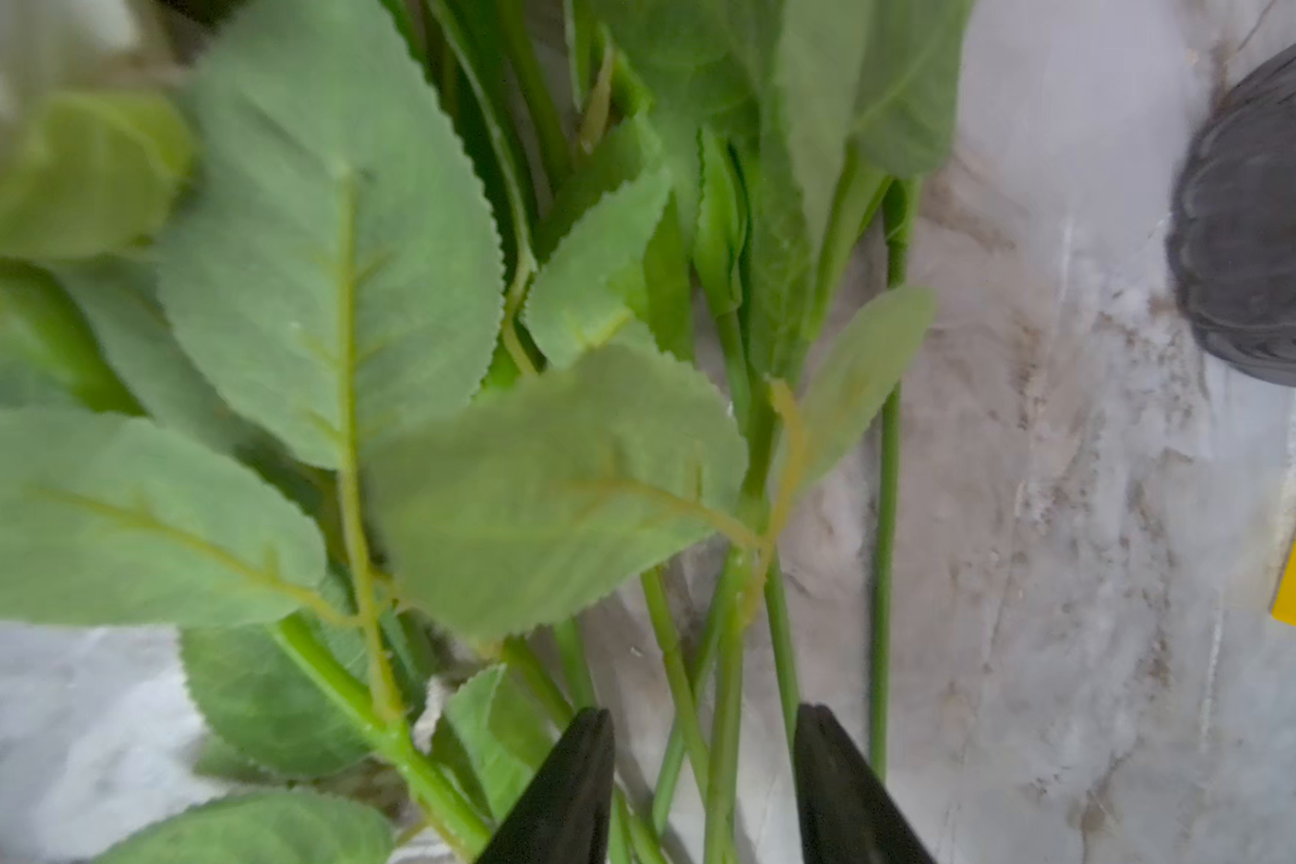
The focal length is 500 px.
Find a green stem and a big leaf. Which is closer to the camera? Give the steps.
Green stem: at (390, 737), depth ≈ 9.5 cm
Big leaf: at (330, 266), depth ≈ 6.9 cm
Depths: 6.9 < 9.5
Answer: big leaf
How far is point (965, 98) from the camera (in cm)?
13.7
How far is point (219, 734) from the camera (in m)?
0.092
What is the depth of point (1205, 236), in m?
0.157
